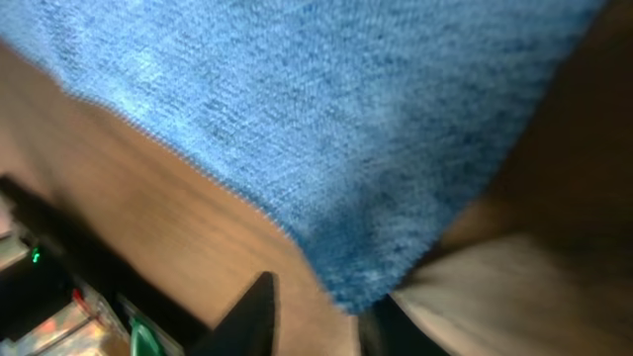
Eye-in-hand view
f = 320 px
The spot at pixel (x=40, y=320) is 62 millimeters above the tabletop.
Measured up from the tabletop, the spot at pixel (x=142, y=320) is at 19 millimeters.
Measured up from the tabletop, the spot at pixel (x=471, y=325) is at 0 millimeters.
